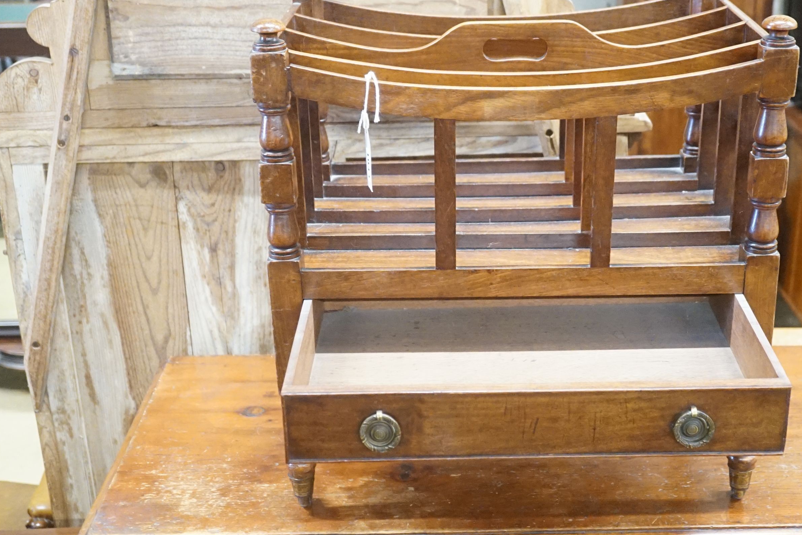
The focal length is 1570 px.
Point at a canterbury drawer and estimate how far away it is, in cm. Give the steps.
Pixel: (532, 379)
Edge pixels: (282, 387), (786, 379)
Size in the image = √((786 − 282)² + (387 − 379)²) = 504 px
True size ≈ 46.6 cm
Distance = focal length × true size / size in the image = 1570 × 46.6 / 504 = 145.2 cm
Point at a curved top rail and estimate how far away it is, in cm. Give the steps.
Pixel: (531, 96)
Edge pixels: (298, 96), (760, 84)
Size in the image = √((760 − 298)² + (96 − 84)²) = 462 px
True size ≈ 41.8 cm
Distance = focal length × true size / size in the image = 1570 × 41.8 / 462 = 142.0 cm
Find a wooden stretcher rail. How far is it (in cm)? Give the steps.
Pixel: (447, 22)
Edge pixels: (327, 19), (689, 13)
Size in the image = √((689 − 327)² + (19 − 13)²) = 362 px
True size ≈ 38.3 cm
Distance = focal length × true size / size in the image = 1570 × 38.3 / 362 = 166.1 cm
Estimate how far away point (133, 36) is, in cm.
183.4
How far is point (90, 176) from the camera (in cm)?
189.4
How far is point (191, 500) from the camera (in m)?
1.540
